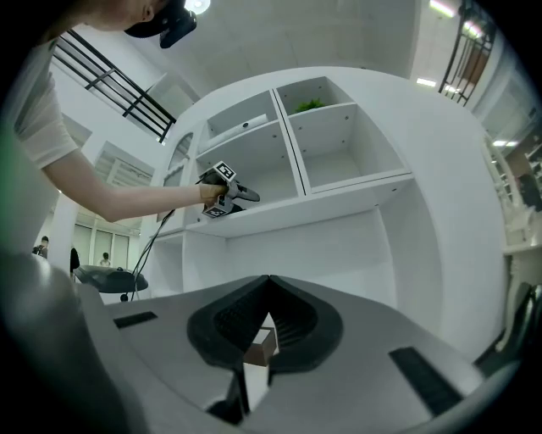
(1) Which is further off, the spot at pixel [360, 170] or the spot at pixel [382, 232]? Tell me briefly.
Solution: Farther: the spot at pixel [360, 170]
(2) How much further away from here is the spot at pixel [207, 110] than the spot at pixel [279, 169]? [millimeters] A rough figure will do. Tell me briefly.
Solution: 614 millimeters farther.
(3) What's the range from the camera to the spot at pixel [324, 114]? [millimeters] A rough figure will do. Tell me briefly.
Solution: Maybe 363 millimeters.
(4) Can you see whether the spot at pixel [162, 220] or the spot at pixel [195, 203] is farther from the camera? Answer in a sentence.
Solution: It would be the spot at pixel [162, 220].
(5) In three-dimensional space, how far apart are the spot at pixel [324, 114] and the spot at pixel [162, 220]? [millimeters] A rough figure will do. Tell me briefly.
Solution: 748 millimeters
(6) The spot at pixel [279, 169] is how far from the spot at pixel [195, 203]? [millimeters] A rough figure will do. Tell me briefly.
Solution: Straight line: 430 millimeters.
